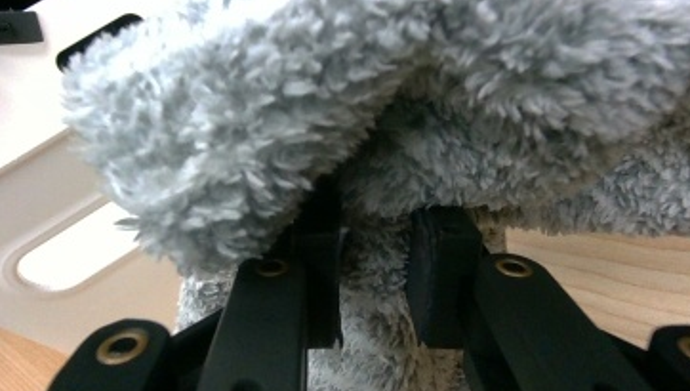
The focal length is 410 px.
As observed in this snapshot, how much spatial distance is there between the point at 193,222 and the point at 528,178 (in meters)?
0.063

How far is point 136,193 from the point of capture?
7.2cm

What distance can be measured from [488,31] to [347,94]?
24mm

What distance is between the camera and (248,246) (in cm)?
7.5

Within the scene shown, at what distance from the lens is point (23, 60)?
1.041 feet

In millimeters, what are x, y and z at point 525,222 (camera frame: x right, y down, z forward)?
(41, 6, 96)

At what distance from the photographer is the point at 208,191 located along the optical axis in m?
0.069

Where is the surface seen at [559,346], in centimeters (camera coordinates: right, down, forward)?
(2.9, 2.0, 5.8)

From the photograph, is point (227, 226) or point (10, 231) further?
point (10, 231)

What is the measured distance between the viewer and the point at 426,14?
6.2 centimetres

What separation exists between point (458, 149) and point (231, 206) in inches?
1.72

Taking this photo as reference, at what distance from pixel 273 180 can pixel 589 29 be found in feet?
0.182

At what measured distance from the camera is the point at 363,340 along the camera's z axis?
3.91 inches

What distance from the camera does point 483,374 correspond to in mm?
68

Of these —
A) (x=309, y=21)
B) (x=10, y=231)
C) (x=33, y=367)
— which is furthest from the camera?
(x=33, y=367)

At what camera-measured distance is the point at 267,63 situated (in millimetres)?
62

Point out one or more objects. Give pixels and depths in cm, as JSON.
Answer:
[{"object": "bin", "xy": [8, 128], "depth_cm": 30.7}, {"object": "cloth", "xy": [353, 81], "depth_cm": 6.4}]

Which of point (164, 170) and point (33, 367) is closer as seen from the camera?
point (164, 170)
